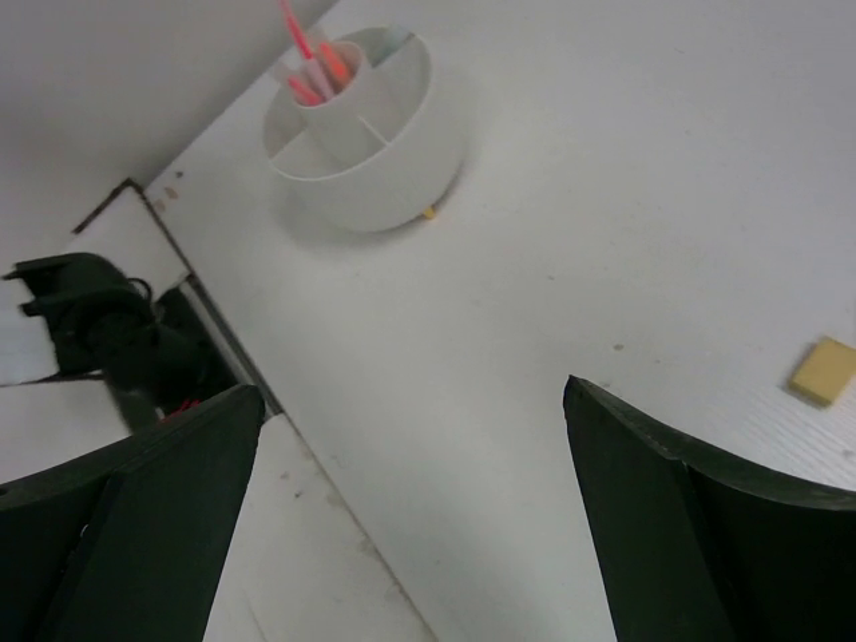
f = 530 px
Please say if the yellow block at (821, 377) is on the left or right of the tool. Right
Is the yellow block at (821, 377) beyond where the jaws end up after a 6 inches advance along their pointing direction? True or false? False
